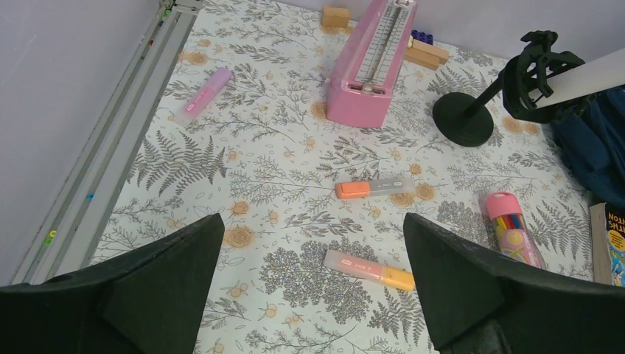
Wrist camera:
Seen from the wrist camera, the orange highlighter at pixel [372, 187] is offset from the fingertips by 3.4 inches to the right.
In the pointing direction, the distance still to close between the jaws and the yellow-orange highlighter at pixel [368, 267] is 3.6 inches.
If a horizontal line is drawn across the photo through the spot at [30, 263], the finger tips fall above it.
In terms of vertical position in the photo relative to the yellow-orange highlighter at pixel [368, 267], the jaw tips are further up.
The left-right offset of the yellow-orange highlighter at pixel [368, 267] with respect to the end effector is 2.8 inches to the right.
